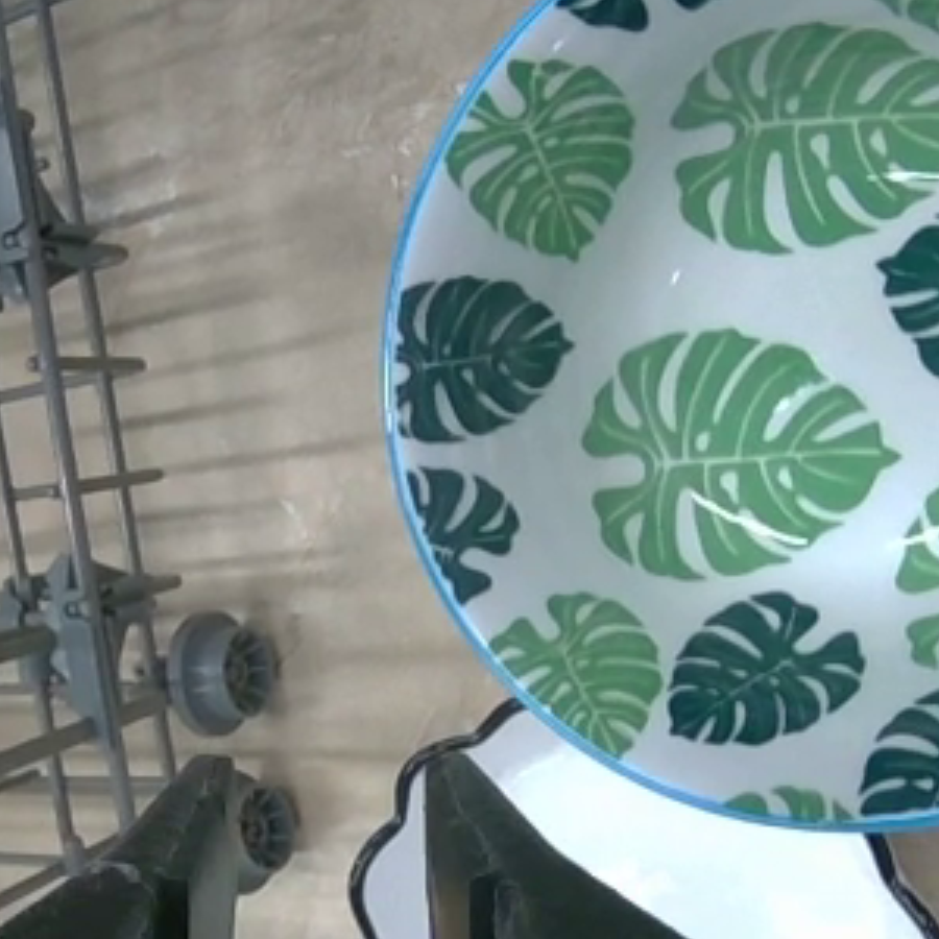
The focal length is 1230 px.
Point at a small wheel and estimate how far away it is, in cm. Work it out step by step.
Pixel: (223, 671)
Edge pixels: (222, 615), (222, 733)
Span in pixels = 733 - 615 = 118 px
Real span ~ 3.4 cm
Depth = focal length * real span / span in pixels = 1230 * 3.4 / 118 = 35.4 cm
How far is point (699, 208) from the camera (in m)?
0.20
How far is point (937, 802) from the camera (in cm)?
15.9
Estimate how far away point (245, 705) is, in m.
0.35
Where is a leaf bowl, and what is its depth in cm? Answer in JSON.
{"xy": [856, 374], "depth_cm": 19.4}
